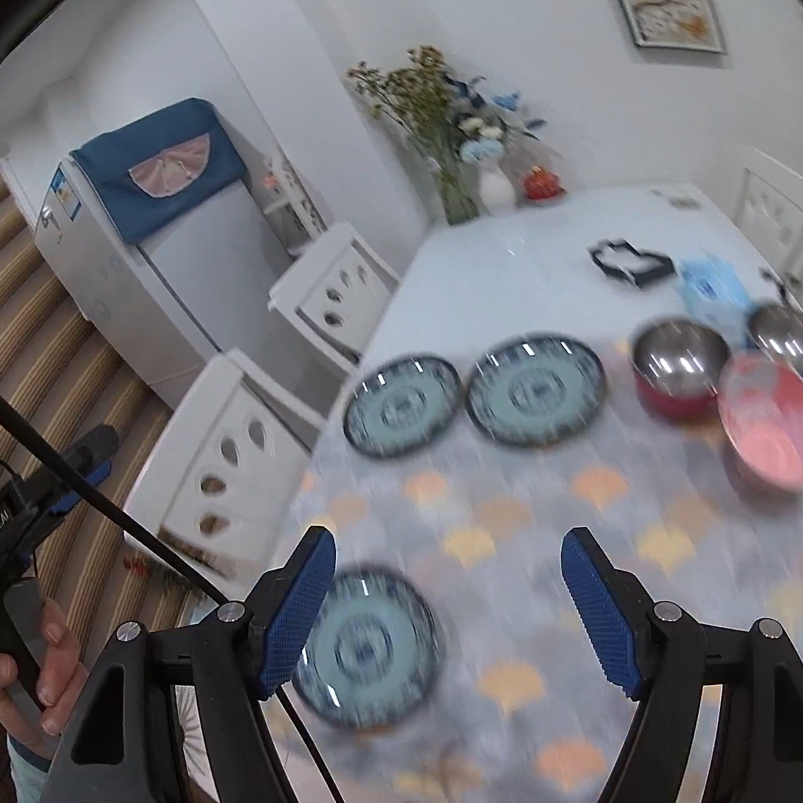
Where the glossy round floral plate at (x=410, y=398) currently is, that's where the blue-and-white patterned plate at (x=372, y=655) should go; what's the move in the camera's left/right, up/down and forward/back directions?
Options: 2.4 cm right, 26.8 cm up, 20.9 cm forward | 2.4 cm right, 26.8 cm down, 20.9 cm forward | 2.4 cm left, 26.8 cm up, 20.9 cm forward | 2.4 cm left, 26.8 cm down, 20.9 cm forward
=> 2.4 cm right, 26.8 cm up, 20.9 cm forward
Determine if the steel bowl at (x=677, y=359) sits right or left of the blue-and-white patterned plate at (x=372, y=655) in the picture.
Options: right | left
=> right
Moving the steel bowl at (x=677, y=359) toward the blue-and-white patterned plate at (x=372, y=655): up or down, as seen in the picture?
Options: up | down
=> down
Is the glossy round floral plate at (x=410, y=398) narrow enough to fit between gripper fingers that open to 12 cm?
Options: Yes | No
=> No
